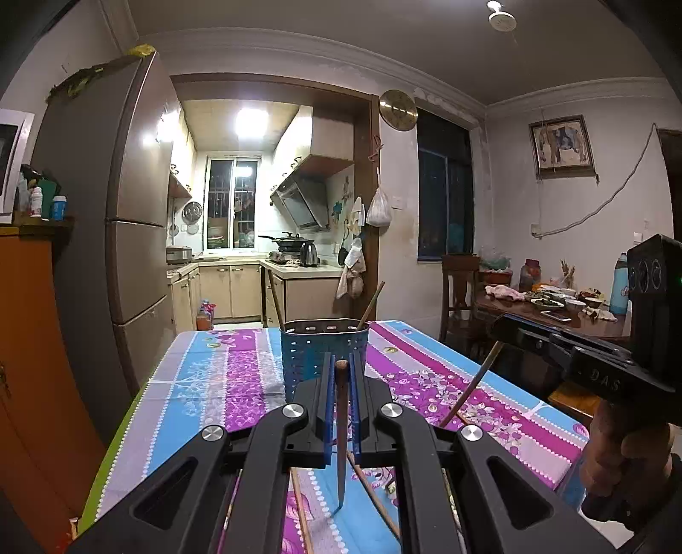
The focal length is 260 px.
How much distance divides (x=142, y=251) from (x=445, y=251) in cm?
219.7

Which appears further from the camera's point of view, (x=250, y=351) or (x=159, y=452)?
(x=250, y=351)

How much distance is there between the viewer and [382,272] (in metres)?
1.80

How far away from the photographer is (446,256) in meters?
2.06

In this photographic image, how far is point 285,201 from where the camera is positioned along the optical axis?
114.16 inches

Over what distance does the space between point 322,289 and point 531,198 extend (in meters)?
2.02

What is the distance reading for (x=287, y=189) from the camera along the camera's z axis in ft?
8.73

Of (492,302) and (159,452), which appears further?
(492,302)

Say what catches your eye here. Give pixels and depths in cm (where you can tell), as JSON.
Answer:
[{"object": "flowered tablecloth", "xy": [205, 375], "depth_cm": 50.8}, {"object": "refrigerator", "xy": [115, 204]}, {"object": "blue perforated holder", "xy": [319, 352]}]

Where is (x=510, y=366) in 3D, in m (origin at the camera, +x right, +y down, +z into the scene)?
(1.196, 0.533, 1.502)

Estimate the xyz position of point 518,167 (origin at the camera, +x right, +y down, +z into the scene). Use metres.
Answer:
(1.660, -1.145, 1.834)

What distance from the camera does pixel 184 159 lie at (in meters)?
2.28

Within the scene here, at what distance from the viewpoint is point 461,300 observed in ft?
6.89

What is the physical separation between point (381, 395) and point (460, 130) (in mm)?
2843

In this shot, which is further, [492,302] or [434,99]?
[434,99]

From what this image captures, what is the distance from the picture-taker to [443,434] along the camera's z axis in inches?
2.83

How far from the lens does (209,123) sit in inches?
85.54

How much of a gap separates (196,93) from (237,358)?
179.6 centimetres
